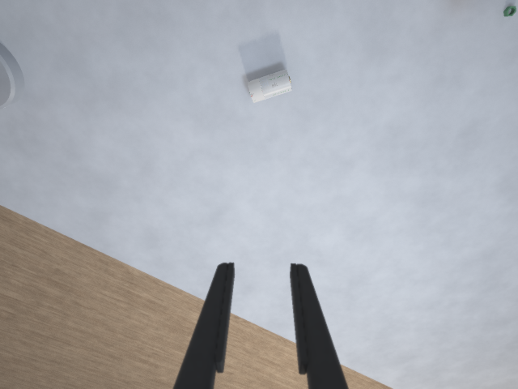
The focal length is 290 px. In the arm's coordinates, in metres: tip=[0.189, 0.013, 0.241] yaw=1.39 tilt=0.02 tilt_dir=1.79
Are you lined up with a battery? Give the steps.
Battery: at (269, 86)
Going straight down, the gripper lands at: (260, 96)
Offset right in the picture ~ 0.011 m
Offset up in the picture ~ 0.011 m
Picture right, in the arm's axes = (cos(yaw), sin(yaw)) = (cos(1.39), sin(1.39)) = (0.180, 0.984)
Picture up, in the arm's axes = (-sin(yaw), cos(yaw)) = (-0.984, 0.180)
Move = offset right * picture right + offset up * picture up = 0.011 * (0.180, 0.984) + 0.011 * (-0.984, 0.180) = (-0.009, 0.013) m
New position = tip + move = (0.189, 0.013) + (-0.009, 0.013) = (0.180, 0.026) m
Length of the move = sqrt((-0.009)**2 + 0.013**2) = 0.016 m
Lined up (within 0.02 m)? 0.016 < 0.02, so yes
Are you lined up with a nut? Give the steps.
Nut: at (511, 12)
Going straight down, the gripper lands at: (260, 96)
Offset right in the picture ~ 0.284 m
Offset up in the picture ~ 0.087 m
Picture right, in the arm's axes = (cos(yaw), sin(yaw)) = (cos(1.39), sin(1.39)) = (0.180, 0.984)
Picture up, in the arm's axes = (-sin(yaw), cos(yaw)) = (-0.984, 0.180)
Move = offset right * picture right + offset up * picture up = 0.284 * (0.180, 0.984) + 0.087 * (-0.984, 0.180) = (-0.034, 0.295) m
New position = tip + move = (0.189, 0.013) + (-0.034, 0.295) = (0.155, 0.308) m
Length of the move = sqrt((-0.034)**2 + 0.295**2) = 0.297 m
Lined up (within 0.02 m)? 0.297 >= 0.02, so no
